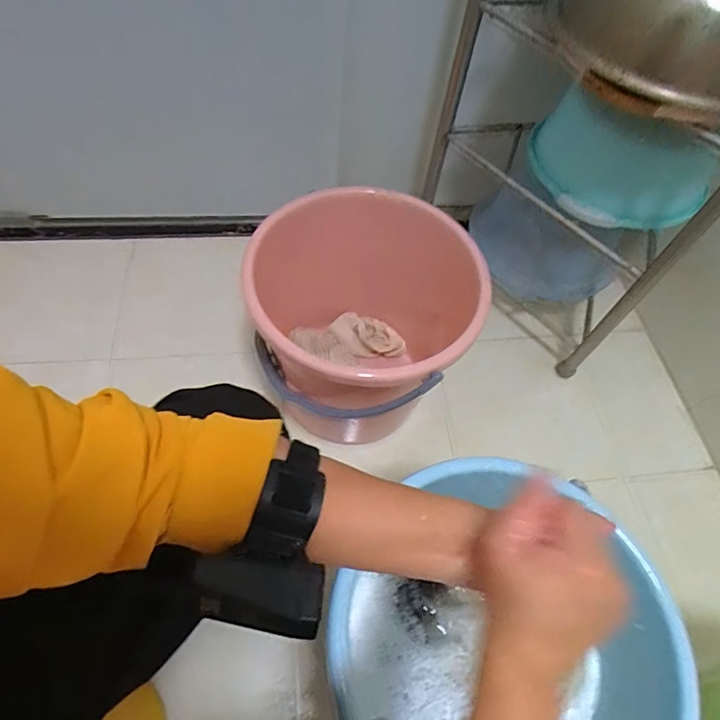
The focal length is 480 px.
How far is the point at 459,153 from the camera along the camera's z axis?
89.5 centimetres

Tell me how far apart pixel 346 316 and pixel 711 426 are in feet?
2.280

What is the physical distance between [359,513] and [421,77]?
44.13 inches

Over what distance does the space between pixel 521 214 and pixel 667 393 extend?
0.447 meters

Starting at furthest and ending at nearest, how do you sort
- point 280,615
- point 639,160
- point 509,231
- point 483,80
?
point 509,231
point 483,80
point 639,160
point 280,615

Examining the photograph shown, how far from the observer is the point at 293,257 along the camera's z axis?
79.6 centimetres

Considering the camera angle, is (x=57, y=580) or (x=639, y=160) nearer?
(x=57, y=580)

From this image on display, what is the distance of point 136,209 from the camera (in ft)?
3.545

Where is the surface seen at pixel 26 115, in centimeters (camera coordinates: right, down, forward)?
(-51.8, -38.0, 73.8)

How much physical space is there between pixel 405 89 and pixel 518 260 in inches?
20.48

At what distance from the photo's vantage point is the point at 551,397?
0.910 meters

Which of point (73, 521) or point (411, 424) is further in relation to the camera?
point (411, 424)

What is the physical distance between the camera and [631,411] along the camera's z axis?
0.896 meters

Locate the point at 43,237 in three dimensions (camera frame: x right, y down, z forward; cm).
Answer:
(-72.2, -28.1, 108.6)

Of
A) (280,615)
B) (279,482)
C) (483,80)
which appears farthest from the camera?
(483,80)

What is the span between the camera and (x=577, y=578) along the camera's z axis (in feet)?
0.803

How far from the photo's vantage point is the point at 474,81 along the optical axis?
2.627ft

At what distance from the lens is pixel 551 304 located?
3.145 feet

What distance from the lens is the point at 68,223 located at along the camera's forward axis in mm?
1102

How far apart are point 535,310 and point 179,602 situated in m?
0.830

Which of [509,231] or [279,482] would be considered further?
[509,231]

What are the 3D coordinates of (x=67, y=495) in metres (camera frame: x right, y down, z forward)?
(-0.127, 0.059, 0.206)

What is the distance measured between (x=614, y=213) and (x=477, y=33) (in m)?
0.343
